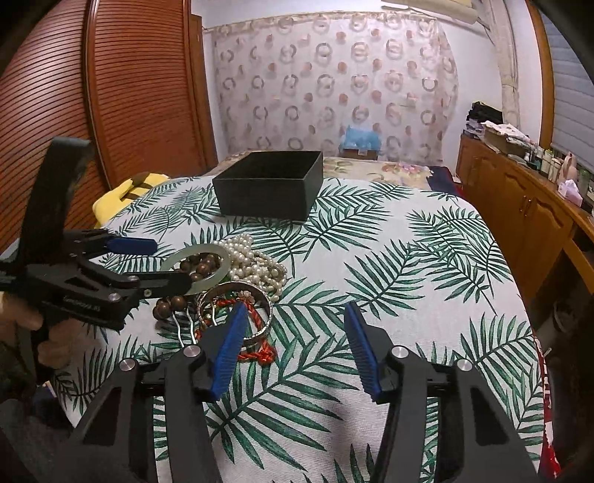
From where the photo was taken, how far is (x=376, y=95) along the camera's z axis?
160.4cm

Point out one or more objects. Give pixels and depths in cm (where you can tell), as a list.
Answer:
- box [267,186]: 26.7 cm
- wooden cabinet [520,208]
- floral bed cover [375,167]: 123.8 cm
- yellow cloth [126,193]: 63.1 cm
- silver bangle [260,334]
- slatted wooden door [111,93]

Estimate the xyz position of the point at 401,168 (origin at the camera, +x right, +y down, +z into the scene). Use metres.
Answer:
(0.653, -0.509, 1.235)

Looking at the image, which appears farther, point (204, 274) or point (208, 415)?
point (204, 274)

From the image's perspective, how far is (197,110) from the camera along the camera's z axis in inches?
45.96

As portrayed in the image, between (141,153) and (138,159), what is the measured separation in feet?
0.127

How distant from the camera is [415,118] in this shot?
1596 mm

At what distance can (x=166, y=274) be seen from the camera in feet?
0.458

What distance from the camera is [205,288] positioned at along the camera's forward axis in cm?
17.7

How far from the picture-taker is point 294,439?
0.343 feet

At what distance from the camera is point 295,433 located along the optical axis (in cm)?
10.8

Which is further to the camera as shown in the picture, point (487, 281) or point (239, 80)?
point (239, 80)

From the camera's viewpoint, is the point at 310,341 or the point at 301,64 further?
the point at 301,64

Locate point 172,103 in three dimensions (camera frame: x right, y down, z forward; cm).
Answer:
(-69.6, -83.4, 95.8)

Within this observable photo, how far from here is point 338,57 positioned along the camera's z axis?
145.5 centimetres

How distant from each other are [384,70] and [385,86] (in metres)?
0.160

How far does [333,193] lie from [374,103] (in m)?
1.921

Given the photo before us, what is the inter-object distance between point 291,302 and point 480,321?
0.177 m
